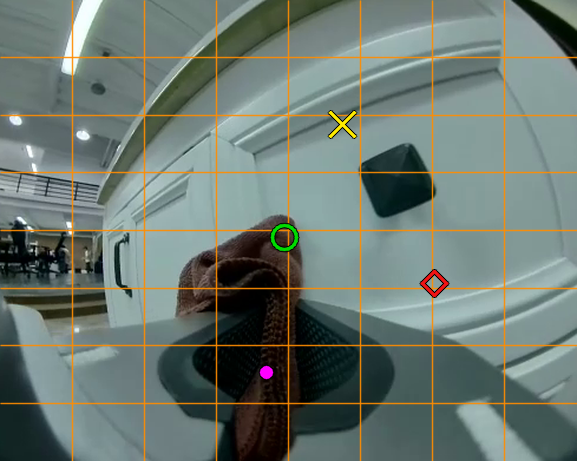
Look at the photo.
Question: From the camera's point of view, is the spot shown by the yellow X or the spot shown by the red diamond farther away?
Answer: the spot shown by the yellow X

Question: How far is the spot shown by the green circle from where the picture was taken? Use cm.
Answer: 11.0 cm

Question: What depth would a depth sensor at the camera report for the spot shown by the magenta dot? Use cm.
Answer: 9.1 cm

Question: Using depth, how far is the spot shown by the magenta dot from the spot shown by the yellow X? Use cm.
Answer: 16.4 cm

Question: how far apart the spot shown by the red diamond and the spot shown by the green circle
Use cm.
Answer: 9.2 cm

